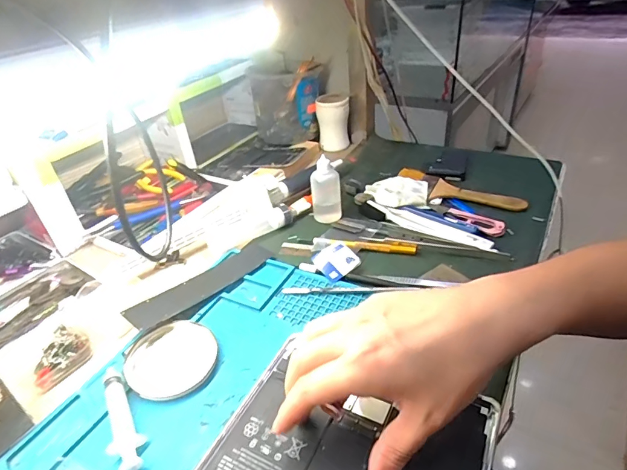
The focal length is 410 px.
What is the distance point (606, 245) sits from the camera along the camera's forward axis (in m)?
0.301

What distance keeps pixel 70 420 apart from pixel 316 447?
194 mm

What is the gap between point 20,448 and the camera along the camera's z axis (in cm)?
30.1

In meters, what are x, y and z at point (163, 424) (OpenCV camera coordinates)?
(-0.111, 0.141, 0.307)

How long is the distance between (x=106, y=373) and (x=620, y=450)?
3.625 ft

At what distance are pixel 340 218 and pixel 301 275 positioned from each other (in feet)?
0.365

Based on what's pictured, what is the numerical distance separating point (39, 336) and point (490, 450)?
1.321ft

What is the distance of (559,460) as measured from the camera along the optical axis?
952mm

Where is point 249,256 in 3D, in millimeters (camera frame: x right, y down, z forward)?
(-71, 24, 459)

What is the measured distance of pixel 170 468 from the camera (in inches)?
11.11

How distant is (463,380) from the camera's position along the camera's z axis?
9.12 inches

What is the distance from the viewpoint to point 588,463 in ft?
3.050

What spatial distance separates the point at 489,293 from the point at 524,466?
94.2 cm

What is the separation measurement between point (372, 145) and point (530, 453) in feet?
2.714

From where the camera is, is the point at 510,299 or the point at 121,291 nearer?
the point at 510,299

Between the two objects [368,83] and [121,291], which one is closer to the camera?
[121,291]

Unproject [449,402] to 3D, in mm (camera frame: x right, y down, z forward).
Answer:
(77, 95, 234)

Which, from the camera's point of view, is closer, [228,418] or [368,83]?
[228,418]

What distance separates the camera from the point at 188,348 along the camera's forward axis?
0.359m

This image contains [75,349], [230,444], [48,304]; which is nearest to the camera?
[230,444]

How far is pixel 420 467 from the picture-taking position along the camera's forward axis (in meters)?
0.268

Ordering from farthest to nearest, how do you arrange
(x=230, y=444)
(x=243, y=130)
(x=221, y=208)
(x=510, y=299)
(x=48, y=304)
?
1. (x=243, y=130)
2. (x=221, y=208)
3. (x=48, y=304)
4. (x=230, y=444)
5. (x=510, y=299)

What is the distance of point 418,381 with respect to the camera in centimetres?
23.2
